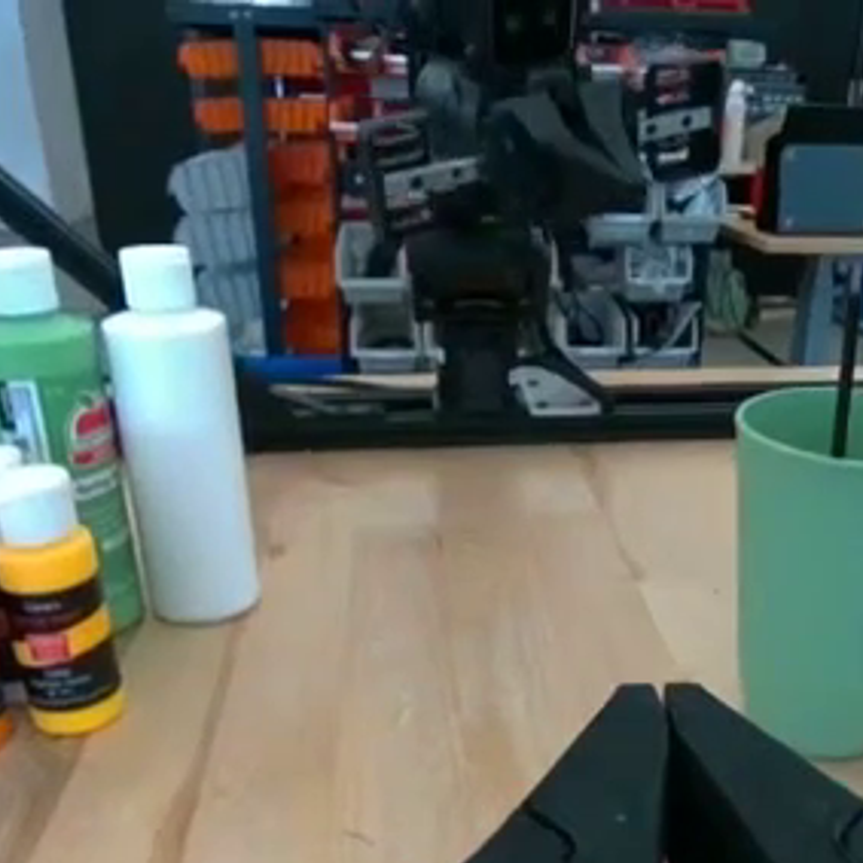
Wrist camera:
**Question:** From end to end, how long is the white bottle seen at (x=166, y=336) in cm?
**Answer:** 16.1

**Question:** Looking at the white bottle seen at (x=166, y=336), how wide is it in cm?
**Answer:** 4.8

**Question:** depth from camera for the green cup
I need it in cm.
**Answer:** 31.6

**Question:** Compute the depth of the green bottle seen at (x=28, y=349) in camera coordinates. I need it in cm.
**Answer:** 37.9

